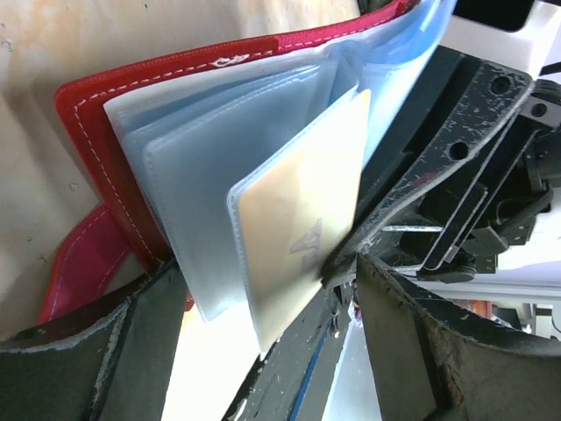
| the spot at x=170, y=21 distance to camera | 15.3 centimetres |
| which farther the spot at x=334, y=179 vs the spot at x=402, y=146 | the spot at x=402, y=146 |
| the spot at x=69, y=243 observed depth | 10.7 centimetres |
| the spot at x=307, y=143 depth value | 9.3 centimetres |
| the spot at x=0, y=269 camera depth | 9.0 centimetres |
